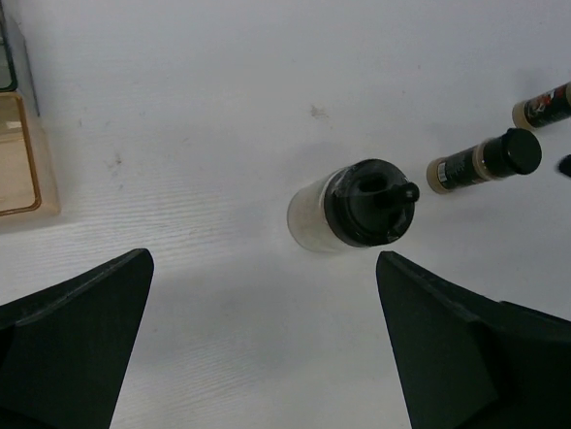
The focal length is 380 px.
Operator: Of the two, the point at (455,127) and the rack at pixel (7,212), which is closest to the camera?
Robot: The rack at pixel (7,212) sits closer.
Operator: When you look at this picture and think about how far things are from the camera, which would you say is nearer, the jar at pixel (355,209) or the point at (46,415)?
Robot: That would be the point at (46,415).
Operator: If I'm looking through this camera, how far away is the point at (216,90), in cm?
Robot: Estimated at 35.2 centimetres.
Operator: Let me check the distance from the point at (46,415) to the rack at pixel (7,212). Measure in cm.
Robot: Somewhere around 20.1 centimetres.
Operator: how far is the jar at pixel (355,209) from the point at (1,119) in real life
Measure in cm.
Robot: Estimated: 26.9 centimetres.
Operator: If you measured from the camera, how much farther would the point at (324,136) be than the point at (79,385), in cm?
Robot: Estimated 28.3 centimetres.
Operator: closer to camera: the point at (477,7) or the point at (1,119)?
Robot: The point at (1,119) sits closer.
